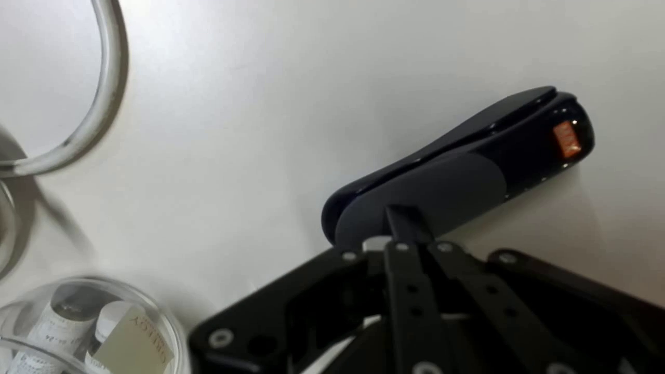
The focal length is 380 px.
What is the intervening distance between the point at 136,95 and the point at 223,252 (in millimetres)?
93

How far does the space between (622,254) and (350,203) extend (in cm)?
17.3

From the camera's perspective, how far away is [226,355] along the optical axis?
3.19 inches

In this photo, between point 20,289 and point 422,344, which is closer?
point 422,344

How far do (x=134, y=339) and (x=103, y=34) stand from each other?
14.8 centimetres

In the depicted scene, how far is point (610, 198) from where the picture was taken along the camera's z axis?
0.217m

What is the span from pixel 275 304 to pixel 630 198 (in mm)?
222

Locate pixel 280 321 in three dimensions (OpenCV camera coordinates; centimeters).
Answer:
(-1.3, 3.2, 9.2)

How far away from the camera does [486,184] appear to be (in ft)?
0.539

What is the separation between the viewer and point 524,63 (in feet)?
0.652

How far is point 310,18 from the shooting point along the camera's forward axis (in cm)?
18.9

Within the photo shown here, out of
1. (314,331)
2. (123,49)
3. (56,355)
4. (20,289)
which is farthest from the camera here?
(20,289)

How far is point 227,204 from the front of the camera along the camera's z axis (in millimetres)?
207

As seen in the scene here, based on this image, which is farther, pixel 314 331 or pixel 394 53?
pixel 394 53

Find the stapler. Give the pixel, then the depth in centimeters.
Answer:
(452, 185), 16.4 centimeters

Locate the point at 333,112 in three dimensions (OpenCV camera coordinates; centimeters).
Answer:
(-0.1, -4.0, 19.9)

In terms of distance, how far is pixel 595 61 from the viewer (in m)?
0.201

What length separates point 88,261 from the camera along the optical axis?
0.211 metres
